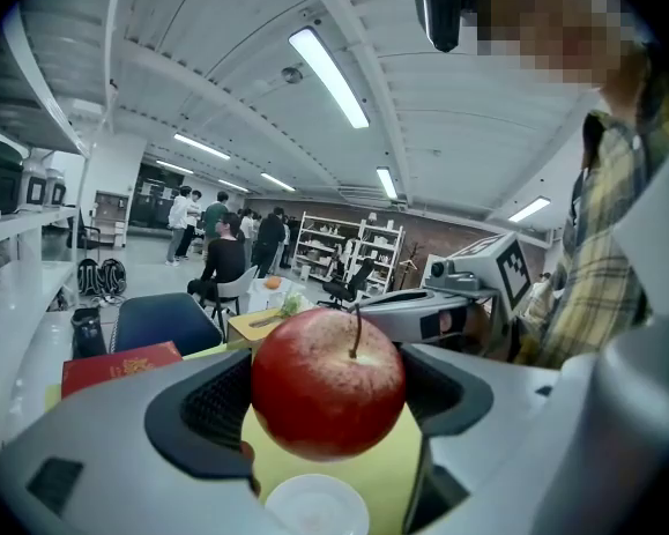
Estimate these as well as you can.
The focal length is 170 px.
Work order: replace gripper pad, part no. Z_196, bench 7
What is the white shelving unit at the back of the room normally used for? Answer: It's used for storing and displaying items.
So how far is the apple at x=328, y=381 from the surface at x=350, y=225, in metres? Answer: Straight-line distance, the apple at x=328, y=381 to the surface at x=350, y=225: 4.98 m.
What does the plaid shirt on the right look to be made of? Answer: It looks like woven fabric, probably cotton.
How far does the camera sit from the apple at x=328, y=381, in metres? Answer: Looking through the camera, the apple at x=328, y=381 is about 0.07 m away.
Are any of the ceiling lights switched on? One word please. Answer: Yes
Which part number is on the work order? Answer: Z_196
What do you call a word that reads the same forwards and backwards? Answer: A palindrome
